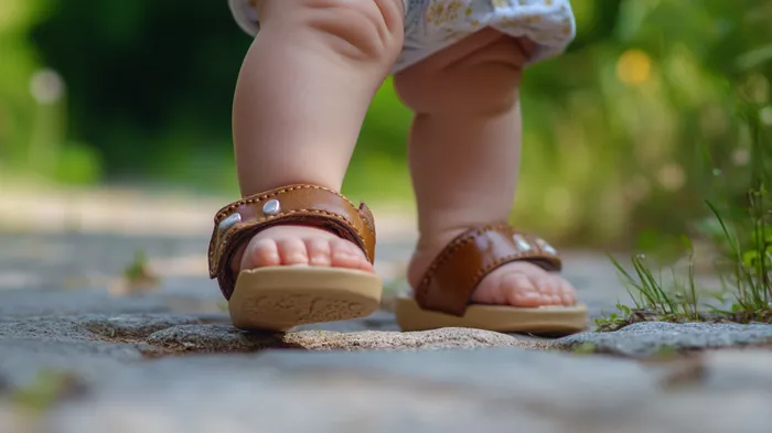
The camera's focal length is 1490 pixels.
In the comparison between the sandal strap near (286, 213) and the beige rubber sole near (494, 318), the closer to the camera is the sandal strap.
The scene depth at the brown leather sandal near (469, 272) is 91.4 centimeters.
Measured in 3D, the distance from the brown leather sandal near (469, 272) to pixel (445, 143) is 8.9 centimeters.
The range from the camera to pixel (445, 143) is 94.9 centimeters.
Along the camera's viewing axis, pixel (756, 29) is 123.7 centimeters out.
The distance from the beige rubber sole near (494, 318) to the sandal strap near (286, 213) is 18.1 centimeters.
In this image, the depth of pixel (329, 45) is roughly 80.3 centimeters.
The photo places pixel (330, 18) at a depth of 80.1 centimeters.
